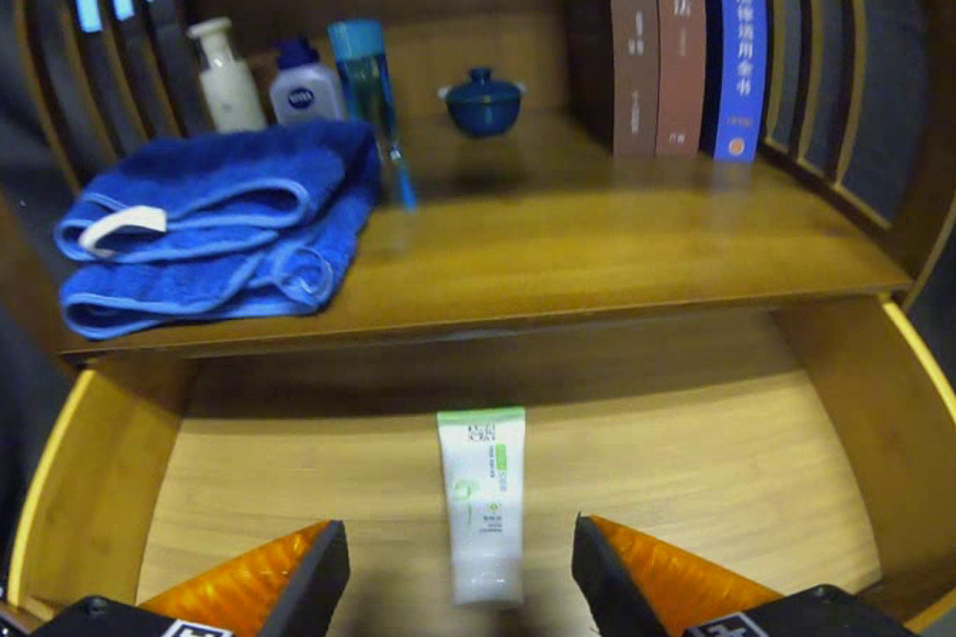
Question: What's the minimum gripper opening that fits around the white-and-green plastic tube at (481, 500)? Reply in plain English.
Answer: A gripper closing on the white-and-green plastic tube at (481, 500) needs an opening of about 4.3 cm.

